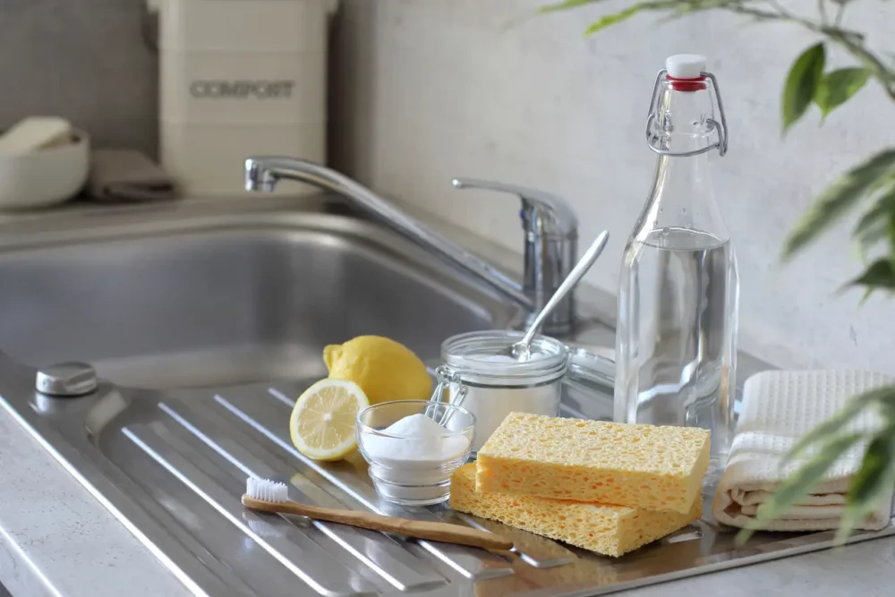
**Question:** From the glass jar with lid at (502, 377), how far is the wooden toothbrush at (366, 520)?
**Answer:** 0.16 m

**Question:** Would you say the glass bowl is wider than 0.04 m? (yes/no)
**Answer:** Yes

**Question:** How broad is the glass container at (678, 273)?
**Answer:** 0.08 m

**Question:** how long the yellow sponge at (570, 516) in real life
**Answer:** 0.15 m

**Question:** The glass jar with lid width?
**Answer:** 0.09 m

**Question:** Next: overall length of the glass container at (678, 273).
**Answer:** 0.29 m

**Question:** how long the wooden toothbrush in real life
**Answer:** 0.18 m

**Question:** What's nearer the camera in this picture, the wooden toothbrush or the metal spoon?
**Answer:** The wooden toothbrush

